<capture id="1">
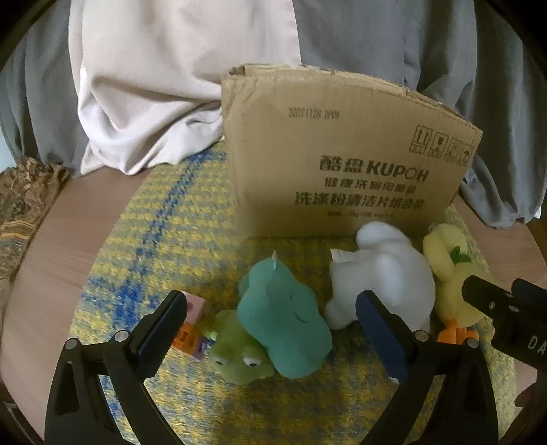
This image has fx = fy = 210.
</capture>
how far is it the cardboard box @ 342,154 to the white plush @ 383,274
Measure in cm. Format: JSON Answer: {"result_cm": 8.6}
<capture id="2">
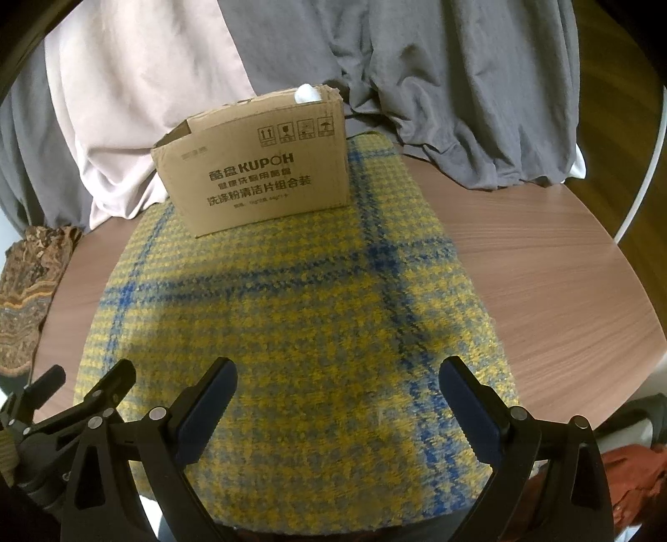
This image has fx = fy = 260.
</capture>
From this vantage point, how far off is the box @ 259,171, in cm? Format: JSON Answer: {"result_cm": 27.0}
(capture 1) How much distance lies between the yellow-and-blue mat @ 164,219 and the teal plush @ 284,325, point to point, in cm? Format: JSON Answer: {"result_cm": 19.9}
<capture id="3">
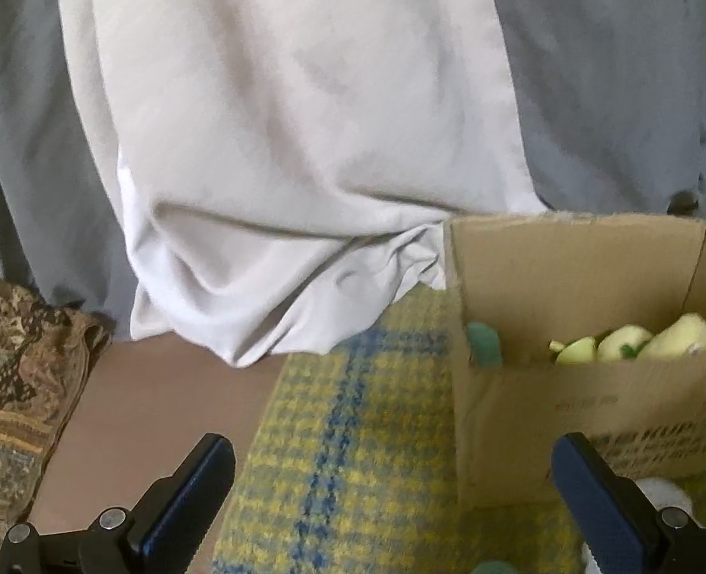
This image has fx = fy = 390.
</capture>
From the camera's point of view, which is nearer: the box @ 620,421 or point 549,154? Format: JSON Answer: {"result": "box @ 620,421"}
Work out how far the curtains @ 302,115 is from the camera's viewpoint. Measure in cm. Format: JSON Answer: {"result_cm": 33.8}
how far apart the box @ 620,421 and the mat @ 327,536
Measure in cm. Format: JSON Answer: {"result_cm": 20.8}
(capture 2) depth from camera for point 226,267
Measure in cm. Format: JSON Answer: {"result_cm": 28.9}
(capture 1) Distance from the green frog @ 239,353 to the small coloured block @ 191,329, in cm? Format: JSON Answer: {"result_cm": 3.5}
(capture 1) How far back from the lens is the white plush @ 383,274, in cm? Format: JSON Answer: {"result_cm": 11.3}
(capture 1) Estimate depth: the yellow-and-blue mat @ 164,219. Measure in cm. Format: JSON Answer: {"result_cm": 23.3}
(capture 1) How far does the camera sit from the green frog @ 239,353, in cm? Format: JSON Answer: {"result_cm": 10.3}
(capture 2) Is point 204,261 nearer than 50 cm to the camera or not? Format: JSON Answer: {"result": true}
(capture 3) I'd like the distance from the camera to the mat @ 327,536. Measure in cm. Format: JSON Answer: {"result_cm": 23.9}
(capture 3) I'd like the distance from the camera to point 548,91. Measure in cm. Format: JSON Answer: {"result_cm": 31.0}
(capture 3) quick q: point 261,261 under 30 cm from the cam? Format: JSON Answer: {"result": false}
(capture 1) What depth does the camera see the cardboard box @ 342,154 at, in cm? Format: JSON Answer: {"result_cm": 13.7}
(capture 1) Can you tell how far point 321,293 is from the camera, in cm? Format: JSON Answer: {"result_cm": 17.2}
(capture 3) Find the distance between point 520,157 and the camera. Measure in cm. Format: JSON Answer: {"result_cm": 38.5}
